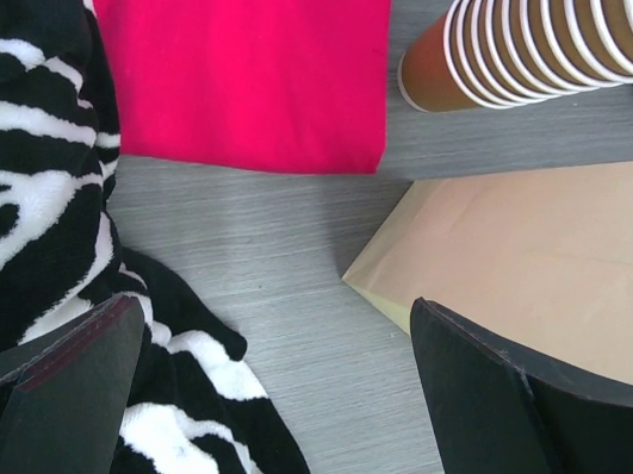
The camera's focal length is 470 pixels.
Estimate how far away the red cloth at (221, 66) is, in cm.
35.4
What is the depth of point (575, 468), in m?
0.07
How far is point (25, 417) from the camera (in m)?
0.08
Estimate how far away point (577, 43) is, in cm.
22.9
